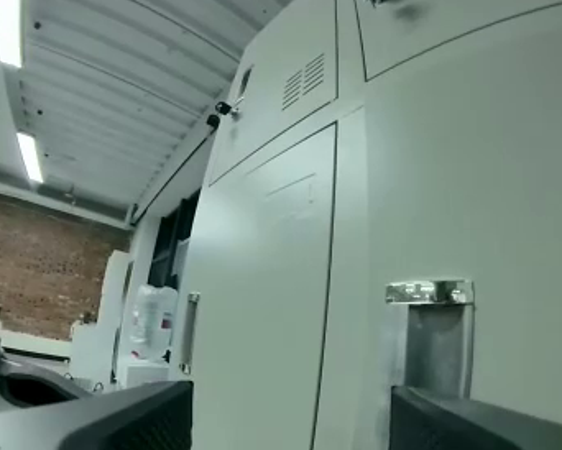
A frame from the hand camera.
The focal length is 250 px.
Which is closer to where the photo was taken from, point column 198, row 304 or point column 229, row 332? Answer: point column 229, row 332
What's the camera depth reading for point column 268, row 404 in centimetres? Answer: 15.6
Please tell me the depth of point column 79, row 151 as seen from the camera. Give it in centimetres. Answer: 268.1
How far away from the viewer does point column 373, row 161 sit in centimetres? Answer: 16.5
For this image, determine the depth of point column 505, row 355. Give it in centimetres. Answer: 7.2
